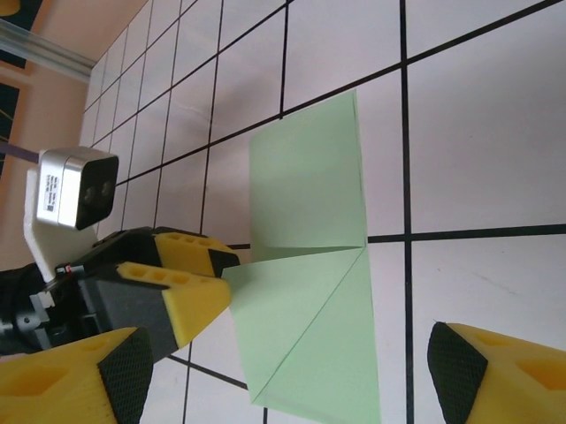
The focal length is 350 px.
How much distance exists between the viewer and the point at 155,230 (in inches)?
9.97

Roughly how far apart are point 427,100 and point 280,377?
188mm

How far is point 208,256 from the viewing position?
0.790 ft

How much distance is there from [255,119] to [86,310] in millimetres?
187

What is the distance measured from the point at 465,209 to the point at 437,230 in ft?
0.053

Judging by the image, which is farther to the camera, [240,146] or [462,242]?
[240,146]

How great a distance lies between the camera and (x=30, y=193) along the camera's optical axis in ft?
0.620

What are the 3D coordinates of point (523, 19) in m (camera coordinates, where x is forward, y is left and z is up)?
(0.157, -0.109, 0.089)

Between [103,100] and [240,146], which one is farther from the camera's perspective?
[103,100]

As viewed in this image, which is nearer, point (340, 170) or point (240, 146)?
point (340, 170)

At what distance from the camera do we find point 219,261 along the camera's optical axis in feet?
0.792

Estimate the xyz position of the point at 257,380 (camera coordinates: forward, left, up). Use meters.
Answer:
(0.239, 0.017, -0.113)

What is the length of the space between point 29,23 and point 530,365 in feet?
2.930

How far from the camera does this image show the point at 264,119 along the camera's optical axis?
282 mm

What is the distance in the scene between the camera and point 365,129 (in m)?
0.210

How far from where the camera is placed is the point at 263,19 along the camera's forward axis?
1.011 ft

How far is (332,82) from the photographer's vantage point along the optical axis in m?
0.235

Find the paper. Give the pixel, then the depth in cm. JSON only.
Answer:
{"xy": [309, 177], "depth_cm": 23.6}
